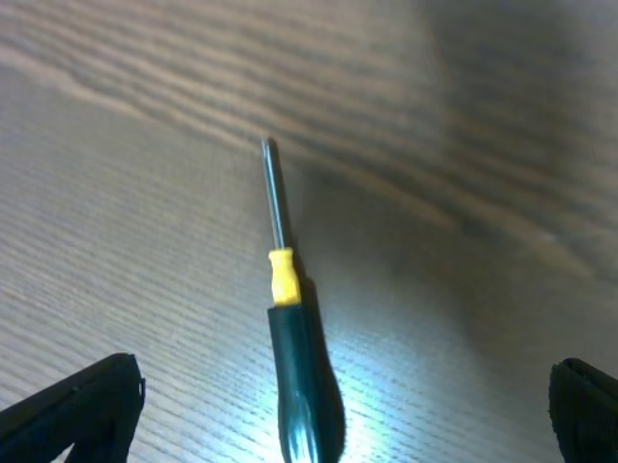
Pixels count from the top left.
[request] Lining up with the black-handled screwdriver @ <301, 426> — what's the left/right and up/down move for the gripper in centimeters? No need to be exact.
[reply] 2 to the left; 7 down
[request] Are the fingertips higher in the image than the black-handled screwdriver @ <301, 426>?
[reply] yes
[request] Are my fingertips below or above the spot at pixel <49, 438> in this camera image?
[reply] above
